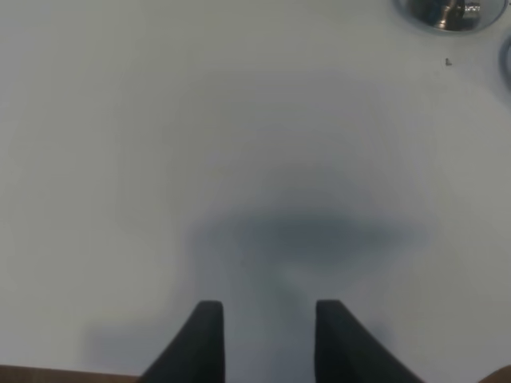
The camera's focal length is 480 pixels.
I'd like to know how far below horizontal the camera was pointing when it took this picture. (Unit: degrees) 64
